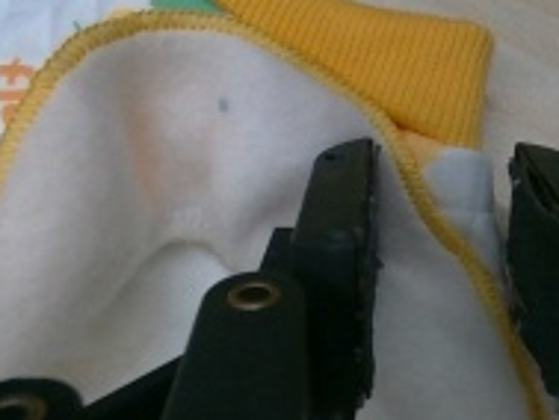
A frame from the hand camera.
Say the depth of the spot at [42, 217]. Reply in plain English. Measured from the camera, the spot at [42, 217] is 9.1 cm away.
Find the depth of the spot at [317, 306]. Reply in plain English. The spot at [317, 306] is at a depth of 7.1 cm.
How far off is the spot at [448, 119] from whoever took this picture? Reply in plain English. The depth of the spot at [448, 119] is 9.0 cm.
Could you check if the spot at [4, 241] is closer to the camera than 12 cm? yes
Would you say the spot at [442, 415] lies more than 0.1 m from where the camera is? no
